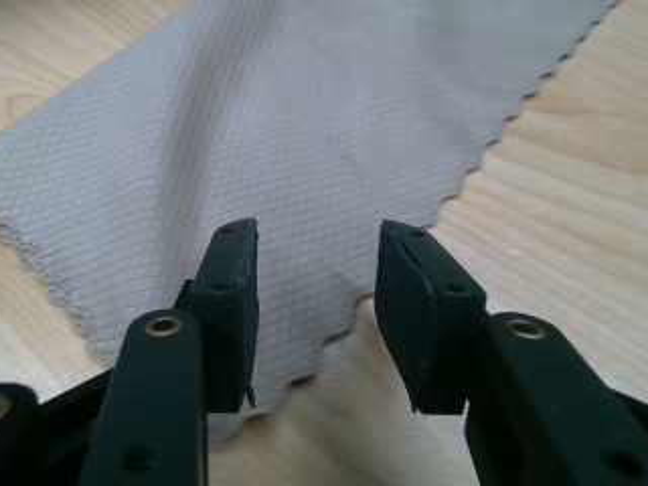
What is the distance between the camera and the point at [389, 385]? Give it in inches.
4.2
The point at [626, 225] or the point at [256, 387], which one's closer?
point at [256, 387]
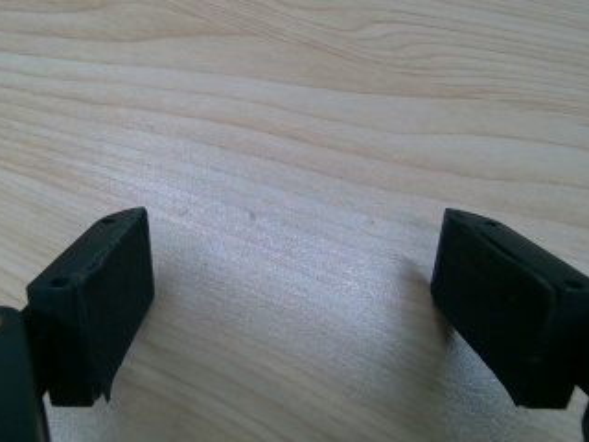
What is the distance between the camera and the point at [444, 418]? Give it in inches.
3.6
The point at [418, 199] or the point at [286, 365], which one's closer?
point at [286, 365]
